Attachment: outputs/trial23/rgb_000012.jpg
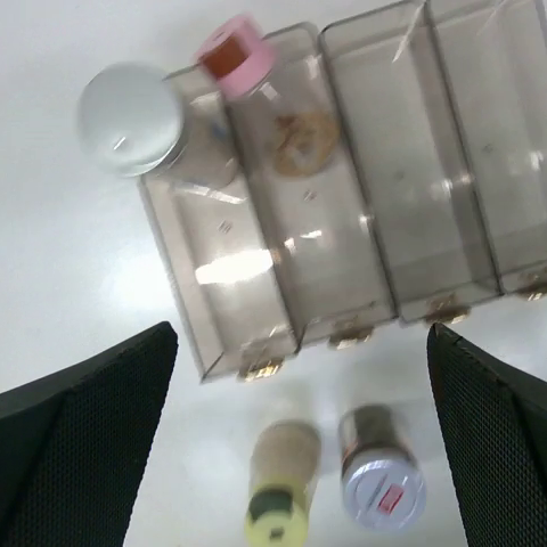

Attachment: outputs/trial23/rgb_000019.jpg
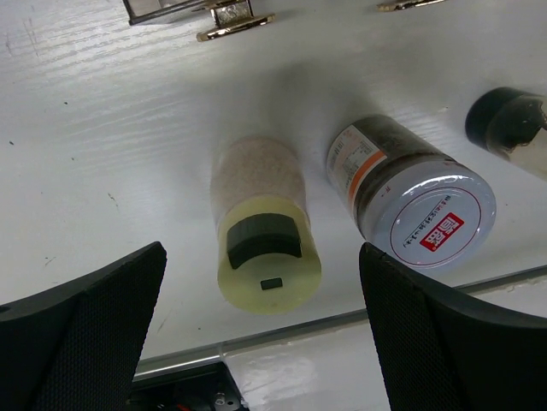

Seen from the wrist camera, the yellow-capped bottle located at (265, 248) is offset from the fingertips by 0.3 centimeters right.
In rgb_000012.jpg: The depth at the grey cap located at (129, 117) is 23.9 centimeters.
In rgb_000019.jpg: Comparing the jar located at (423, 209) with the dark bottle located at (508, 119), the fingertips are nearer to the jar.
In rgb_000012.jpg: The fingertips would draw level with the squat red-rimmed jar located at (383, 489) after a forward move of 0.5 centimeters.
